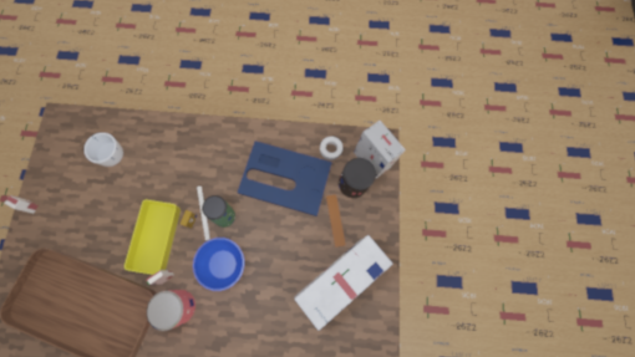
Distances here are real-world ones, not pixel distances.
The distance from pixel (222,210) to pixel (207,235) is 14.4 centimeters.
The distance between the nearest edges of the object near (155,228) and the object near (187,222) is 2.3 centimeters.
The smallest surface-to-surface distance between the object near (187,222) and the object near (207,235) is 1.2 centimeters.
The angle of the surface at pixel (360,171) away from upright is 90 deg.
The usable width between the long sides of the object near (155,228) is 7.6 centimeters.
